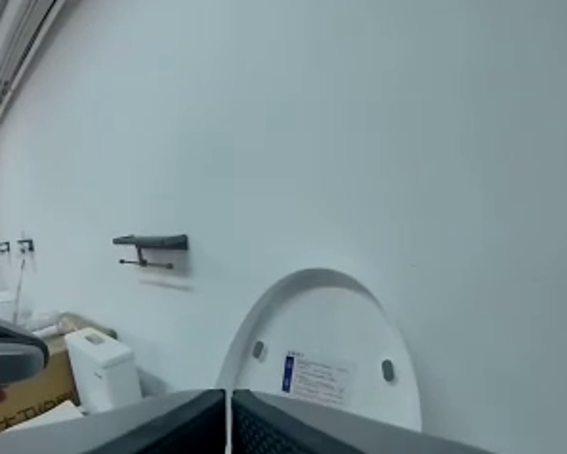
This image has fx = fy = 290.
Operator: I'm checking: the surface at column 195, row 214 further than 40 in from the camera? Format: JSON
Robot: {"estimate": false}
Operator: At what distance from the camera does the surface at column 60, row 52 appear? [inches] Roughly is fine. Format: JSON
Robot: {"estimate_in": 52}
Operator: Work out how far the surface at column 21, row 193 is from the camera's viewpoint. [inches] Roughly is fine. Format: JSON
Robot: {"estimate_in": 72}
Operator: what depth is the surface at column 2, row 42 at
[inches] Roughly is fine. Format: JSON
Robot: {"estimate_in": 49}
Operator: Could you estimate how far the surface at column 424, row 336 is from the camera? [inches] Roughly is fine. Format: JSON
Robot: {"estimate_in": 21}
Operator: How far back from the lens is the surface at column 228, row 372? [inches] Roughly is fine. Format: JSON
Robot: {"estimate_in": 23}
Operator: How much distance separates the camera from the surface at column 107, row 107? [inches] Roughly is fine. Format: JSON
Robot: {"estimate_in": 41}
Operator: In three-dimensional space, how far apart are the surface at column 21, row 193 and the surface at column 2, row 42? [inches] Roughly is fine. Format: JSON
Robot: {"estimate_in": 47}
